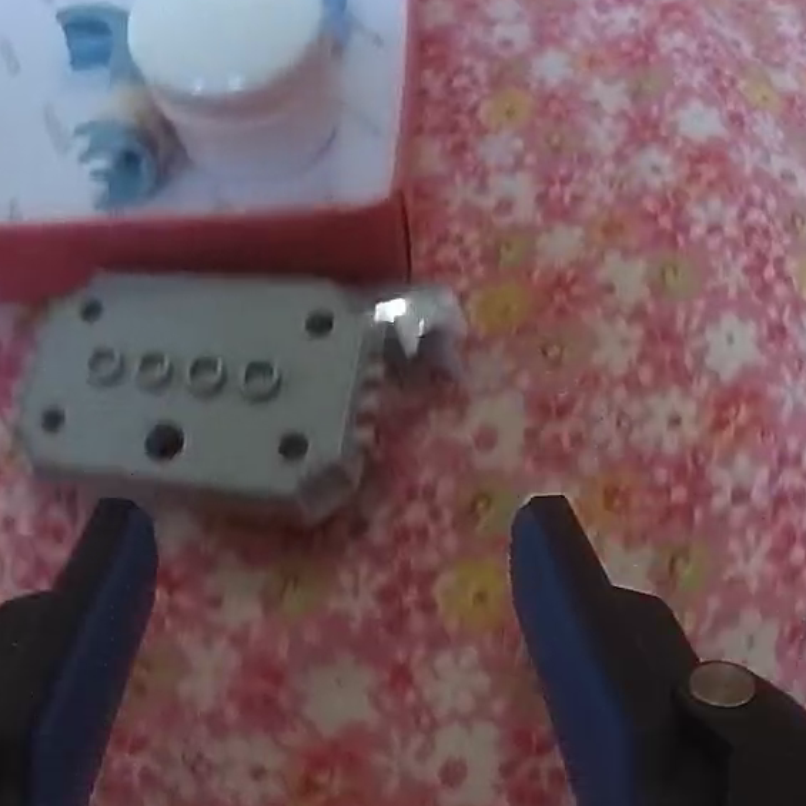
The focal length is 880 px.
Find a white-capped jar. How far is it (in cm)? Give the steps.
Location: (230, 26)
Endpoints: (144, 82), (332, 36)
Size in pixels = sqrt((332 - 144)^2 + (82 - 36)^2) = 194 px
Physical size ≈ 3.8 cm
Depth = focal length * physical size / size in pixels = 880 * 3.8 / 194 = 17.2 cm
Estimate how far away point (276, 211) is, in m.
0.155
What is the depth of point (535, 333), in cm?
17.1
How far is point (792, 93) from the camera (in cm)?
21.1
